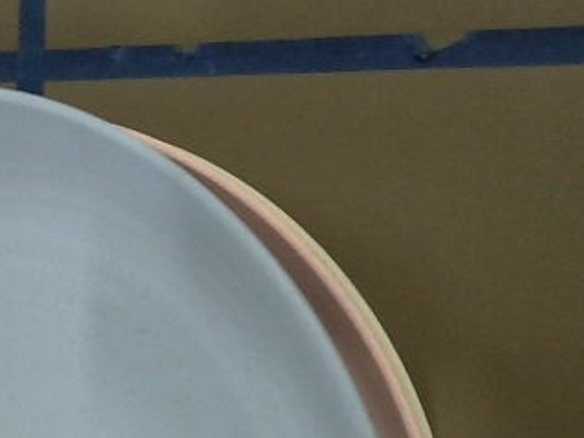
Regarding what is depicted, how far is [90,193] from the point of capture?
0.690 feet

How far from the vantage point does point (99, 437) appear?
0.21m

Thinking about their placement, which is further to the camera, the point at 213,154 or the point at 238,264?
the point at 213,154

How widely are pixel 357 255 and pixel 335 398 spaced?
0.05 meters

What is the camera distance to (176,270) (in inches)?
8.07

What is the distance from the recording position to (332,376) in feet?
0.64

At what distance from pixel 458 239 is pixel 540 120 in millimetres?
38

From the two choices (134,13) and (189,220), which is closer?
(189,220)

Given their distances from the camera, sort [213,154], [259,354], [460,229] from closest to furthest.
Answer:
1. [259,354]
2. [460,229]
3. [213,154]

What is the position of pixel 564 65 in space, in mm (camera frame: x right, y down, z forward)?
(71, -40, 216)

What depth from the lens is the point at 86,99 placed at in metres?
0.27

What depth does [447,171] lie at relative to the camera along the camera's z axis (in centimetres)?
22.6

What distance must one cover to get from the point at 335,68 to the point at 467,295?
7.3 cm

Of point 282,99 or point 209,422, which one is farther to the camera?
point 282,99

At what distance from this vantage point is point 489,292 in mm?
222

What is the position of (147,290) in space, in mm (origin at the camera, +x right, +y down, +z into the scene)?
(-35, 17, 206)

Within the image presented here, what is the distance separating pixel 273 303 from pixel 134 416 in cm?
4.3

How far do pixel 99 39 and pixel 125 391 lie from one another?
0.11 m

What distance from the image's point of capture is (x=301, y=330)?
196mm

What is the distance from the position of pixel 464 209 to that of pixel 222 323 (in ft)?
0.24

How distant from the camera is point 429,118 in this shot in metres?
0.23

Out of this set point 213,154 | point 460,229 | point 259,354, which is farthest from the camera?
point 213,154

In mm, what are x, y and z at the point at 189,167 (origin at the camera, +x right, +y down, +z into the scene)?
(-28, -14, 231)
